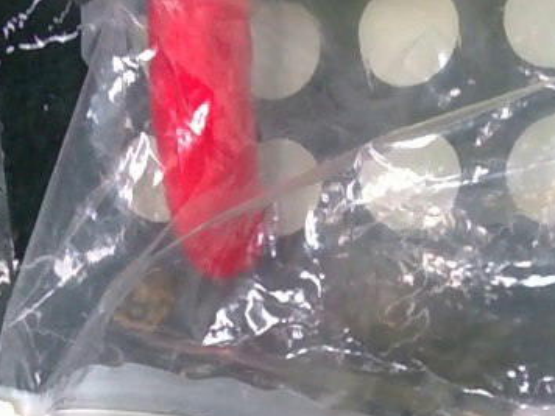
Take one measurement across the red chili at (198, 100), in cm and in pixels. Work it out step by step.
Physical size ≈ 2.6 cm
Opposite edges: (151, 102), (250, 98)
Apparent size = sqrt((250 - 151)^2 + (102 - 98)^2) = 99 px
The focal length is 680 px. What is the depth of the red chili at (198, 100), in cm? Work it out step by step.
Distance from the camera = focal length * physical size / apparent size = 680 * 2.6 / 99 = 17.9 cm
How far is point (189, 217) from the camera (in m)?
0.193
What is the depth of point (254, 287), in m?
0.210
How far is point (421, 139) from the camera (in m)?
0.192
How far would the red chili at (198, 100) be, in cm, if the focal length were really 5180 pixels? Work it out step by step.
Distance from the camera = focal length * physical size / apparent size = 5180 * 2.6 / 99 = 136.0 cm
